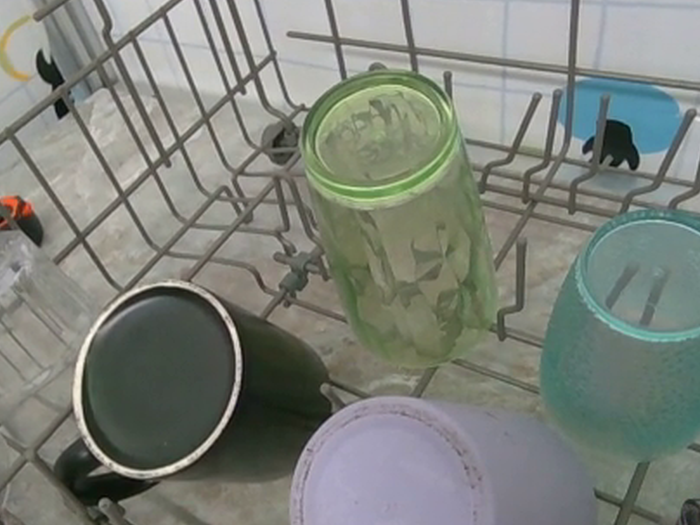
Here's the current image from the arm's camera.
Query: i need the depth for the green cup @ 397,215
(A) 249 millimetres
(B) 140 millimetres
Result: (A)
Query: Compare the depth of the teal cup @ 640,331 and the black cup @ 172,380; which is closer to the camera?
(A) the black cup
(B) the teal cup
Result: (B)
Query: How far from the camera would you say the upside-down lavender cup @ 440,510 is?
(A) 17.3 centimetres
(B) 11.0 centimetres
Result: (A)
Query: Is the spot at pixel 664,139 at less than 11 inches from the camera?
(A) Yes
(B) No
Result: (B)
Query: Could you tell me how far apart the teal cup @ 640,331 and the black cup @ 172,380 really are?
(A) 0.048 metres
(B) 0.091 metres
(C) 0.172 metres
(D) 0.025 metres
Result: (C)
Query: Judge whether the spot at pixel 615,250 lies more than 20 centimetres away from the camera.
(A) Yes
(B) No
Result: (A)
